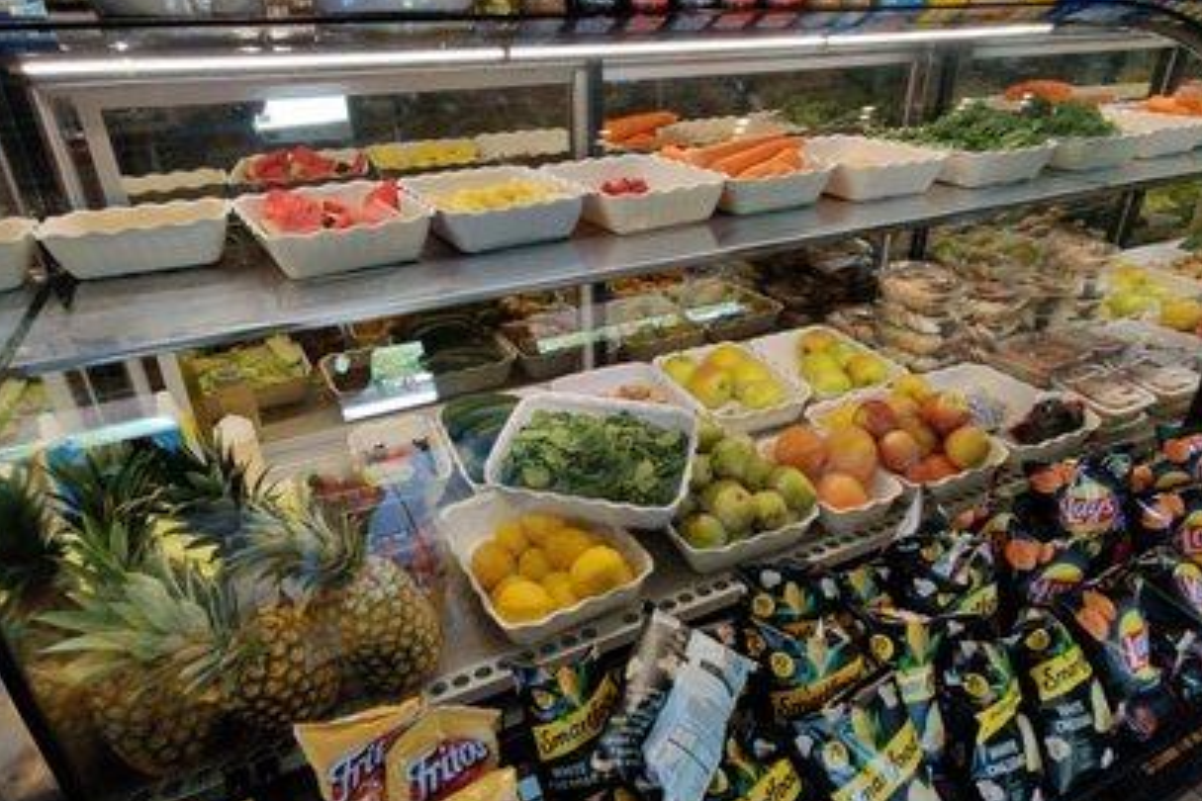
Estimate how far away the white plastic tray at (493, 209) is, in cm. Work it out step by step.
Endpoints: (432, 217), (584, 197)
Real span ~ 24.8 cm
Span in the image = sqrt((584 - 432)**2 + (217 - 197)**2) = 153 px
Focal length ~ 770 px
Distance from the camera = focal length * real span / span in the image = 770 * 24.8 / 153 = 124.8 cm
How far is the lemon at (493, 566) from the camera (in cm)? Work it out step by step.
Endpoints: (476, 580), (514, 549)
Real span ~ 8.8 cm
Span in the image = sqrt((514 - 476)**2 + (580 - 549)**2) = 49 px
Distance from the camera = focal length * real span / span in the image = 770 * 8.8 / 49 = 138.3 cm
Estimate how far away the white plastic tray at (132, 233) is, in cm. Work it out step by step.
Endpoints: (37, 240), (229, 218)
Real span ~ 26.9 cm
Span in the image = sqrt((229 - 37)**2 + (240 - 218)**2) = 193 px
Distance from the camera = focal length * real span / span in the image = 770 * 26.9 / 193 = 107.3 cm
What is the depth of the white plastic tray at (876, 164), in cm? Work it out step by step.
Endpoints: (809, 151), (945, 157)
Real span ~ 27.6 cm
Span in the image = sqrt((945 - 809)**2 + (157 - 151)**2) = 136 px
Distance from the camera = focal length * real span / span in the image = 770 * 27.6 / 136 = 156.3 cm
